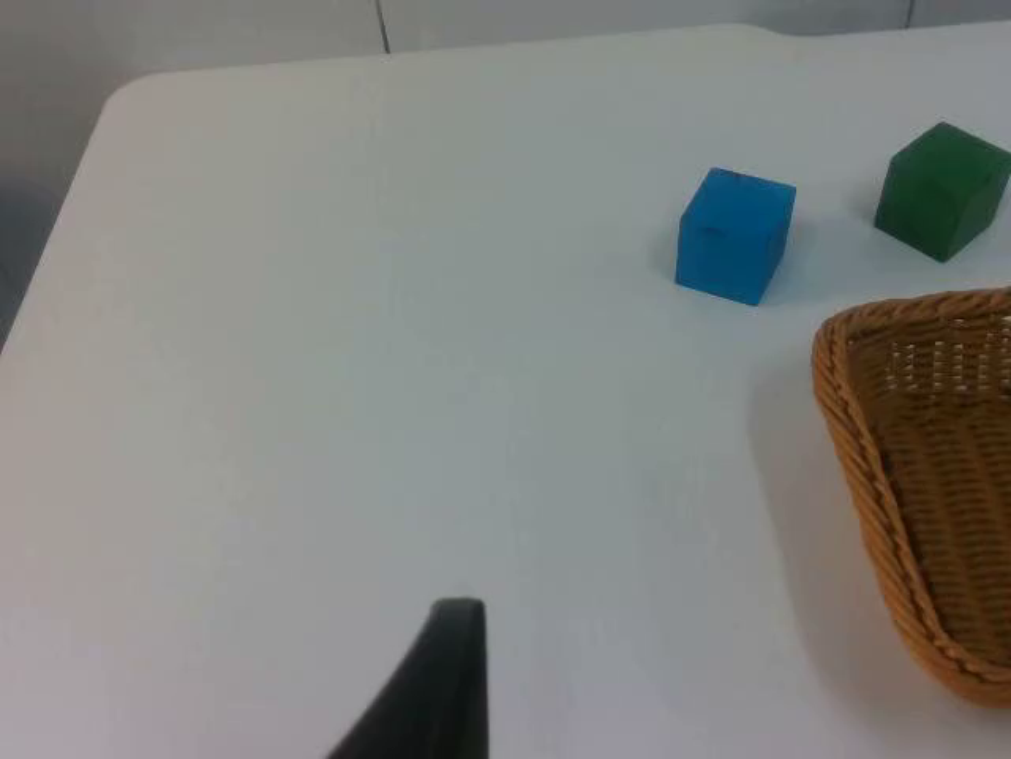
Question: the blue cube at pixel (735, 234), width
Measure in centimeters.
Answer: 6.2

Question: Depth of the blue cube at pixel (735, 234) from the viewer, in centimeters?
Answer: 51.7

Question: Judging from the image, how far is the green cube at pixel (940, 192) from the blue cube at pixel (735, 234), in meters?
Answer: 0.117

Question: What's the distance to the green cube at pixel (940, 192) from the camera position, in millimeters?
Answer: 530

